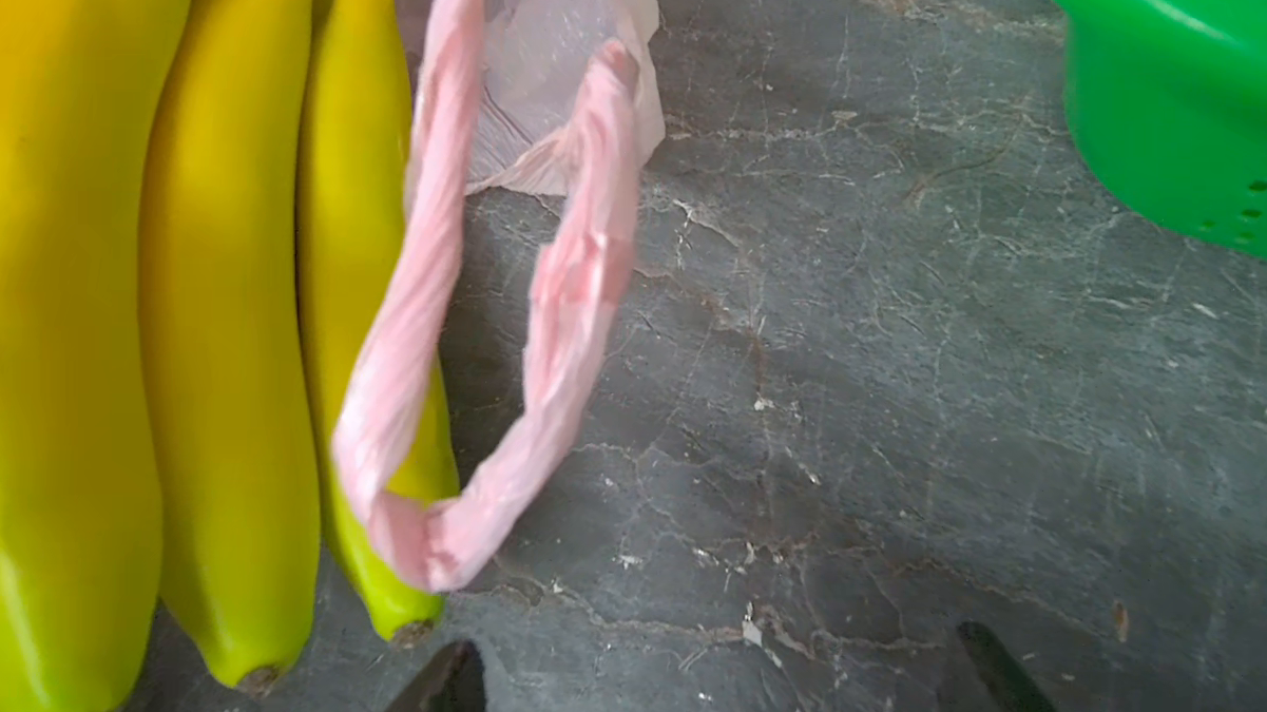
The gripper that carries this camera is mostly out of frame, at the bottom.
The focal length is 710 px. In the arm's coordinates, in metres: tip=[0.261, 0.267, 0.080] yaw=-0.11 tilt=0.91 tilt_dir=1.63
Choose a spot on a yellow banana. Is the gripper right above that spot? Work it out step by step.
Yellow banana: at (357, 95)
Spot straight below the gripper: (771, 679)
Gap right in the picture ≈ -0.090 m
Gap up in the picture ≈ 0.118 m
Picture right, in the arm's axes = (cos(yaw), sin(yaw)) = (cos(-0.11), sin(-0.11)) = (0.994, -0.110)
Picture up, in the arm's axes = (-sin(yaw), cos(yaw)) = (0.110, 0.994)
Move = gap right × picture right + gap up × picture up = -0.090 × (0.994, -0.110) + 0.118 × (0.110, 0.994) = (-0.076, 0.127) m
Goal = tip + move = (0.261, 0.267) + (-0.076, 0.127) = (0.185, 0.394) m
Distance to move = √((-0.076)² + 0.127²) = 0.148 m
Lined up (within 0.02 m)? 0.148 ≥ 0.02, so no
